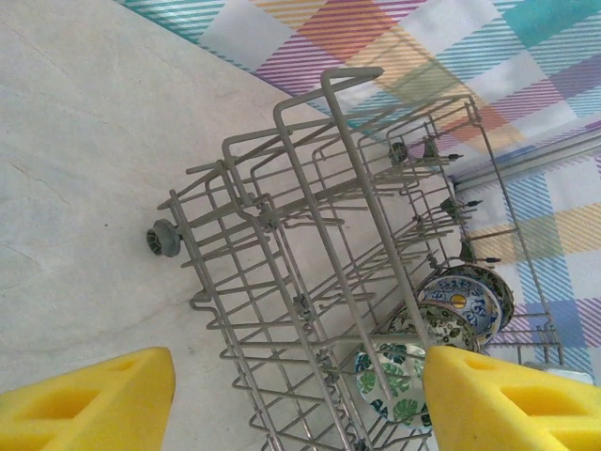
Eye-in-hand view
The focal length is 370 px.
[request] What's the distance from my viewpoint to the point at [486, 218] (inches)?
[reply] 33.4
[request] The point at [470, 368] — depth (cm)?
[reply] 7.6
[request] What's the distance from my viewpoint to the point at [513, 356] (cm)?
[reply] 75.6
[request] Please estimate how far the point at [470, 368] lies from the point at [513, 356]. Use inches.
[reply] 32.8
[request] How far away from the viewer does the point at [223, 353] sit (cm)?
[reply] 36.6
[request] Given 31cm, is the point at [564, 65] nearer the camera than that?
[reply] Nope
